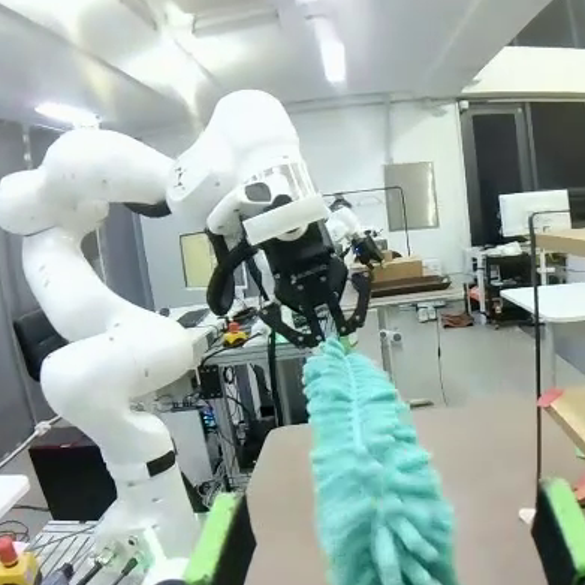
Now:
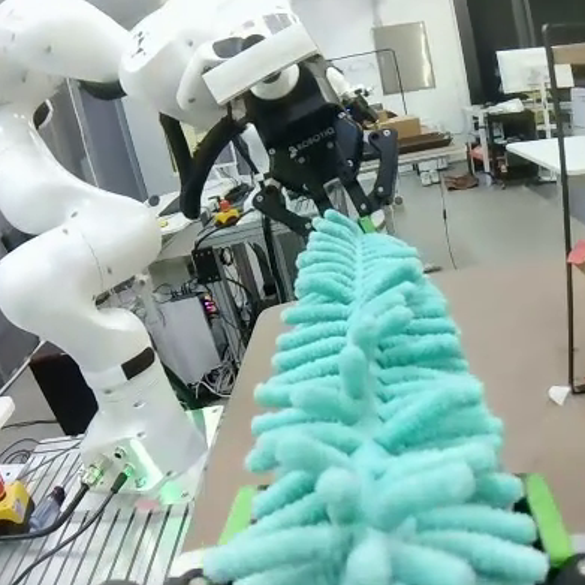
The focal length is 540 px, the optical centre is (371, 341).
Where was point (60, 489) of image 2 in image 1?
[69, 566]
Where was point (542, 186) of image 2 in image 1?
[535, 327]
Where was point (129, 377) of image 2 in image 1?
[152, 475]
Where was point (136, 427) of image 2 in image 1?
[152, 519]
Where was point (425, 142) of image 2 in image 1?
[425, 284]
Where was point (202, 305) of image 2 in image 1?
[201, 419]
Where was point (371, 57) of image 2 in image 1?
[380, 194]
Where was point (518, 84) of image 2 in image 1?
[517, 227]
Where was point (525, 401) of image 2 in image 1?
[499, 520]
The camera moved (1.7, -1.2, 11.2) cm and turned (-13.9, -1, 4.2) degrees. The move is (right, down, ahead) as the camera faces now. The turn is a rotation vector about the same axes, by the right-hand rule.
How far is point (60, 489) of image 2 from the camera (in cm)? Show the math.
In image 1: (69, 566)
Lens distortion: too large to triangulate
Depth by eye ≈ 75.5 cm
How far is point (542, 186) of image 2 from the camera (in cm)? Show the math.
In image 1: (535, 327)
Lens distortion: too large to triangulate
Depth by eye ≈ 490.3 cm
